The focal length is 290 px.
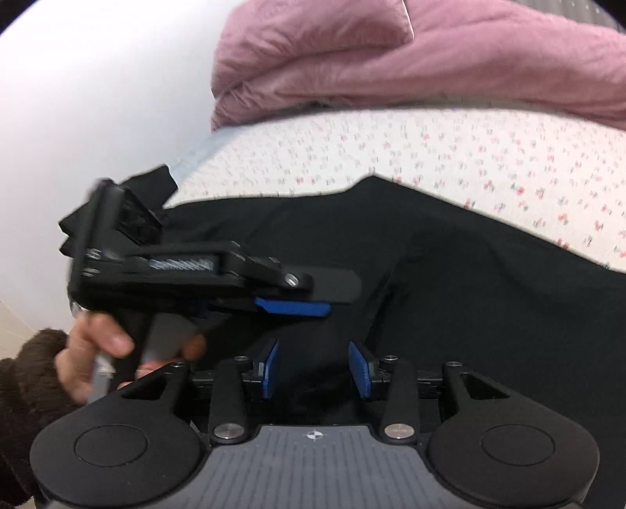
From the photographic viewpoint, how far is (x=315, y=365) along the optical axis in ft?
0.617

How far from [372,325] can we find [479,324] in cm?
7.5

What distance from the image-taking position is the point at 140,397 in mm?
65

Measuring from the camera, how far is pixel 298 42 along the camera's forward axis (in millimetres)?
510

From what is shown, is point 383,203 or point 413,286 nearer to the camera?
point 413,286

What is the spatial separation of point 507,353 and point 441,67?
0.522m

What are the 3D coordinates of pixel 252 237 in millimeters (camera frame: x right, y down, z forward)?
(-74, -42, 323)

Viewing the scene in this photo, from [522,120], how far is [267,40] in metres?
0.603

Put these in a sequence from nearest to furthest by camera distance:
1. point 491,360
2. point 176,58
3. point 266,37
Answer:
point 491,360 < point 266,37 < point 176,58

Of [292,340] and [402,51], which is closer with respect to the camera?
[292,340]

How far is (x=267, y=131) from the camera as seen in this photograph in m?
0.667

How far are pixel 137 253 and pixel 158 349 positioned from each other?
6.5 centimetres

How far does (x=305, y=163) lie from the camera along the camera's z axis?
0.450 meters

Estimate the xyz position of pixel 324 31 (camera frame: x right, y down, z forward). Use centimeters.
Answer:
(1.6, -52.6, 46.4)

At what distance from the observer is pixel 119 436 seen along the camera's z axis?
45 millimetres

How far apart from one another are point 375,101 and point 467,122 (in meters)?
0.232

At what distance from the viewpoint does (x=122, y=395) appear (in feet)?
0.199

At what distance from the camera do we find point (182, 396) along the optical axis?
70mm

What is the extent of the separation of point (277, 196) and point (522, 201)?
28.9 cm

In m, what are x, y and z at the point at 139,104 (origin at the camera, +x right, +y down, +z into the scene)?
(-0.854, -0.815, 1.019)

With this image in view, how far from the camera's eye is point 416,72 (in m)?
0.438

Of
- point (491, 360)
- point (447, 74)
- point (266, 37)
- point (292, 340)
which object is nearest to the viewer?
point (491, 360)
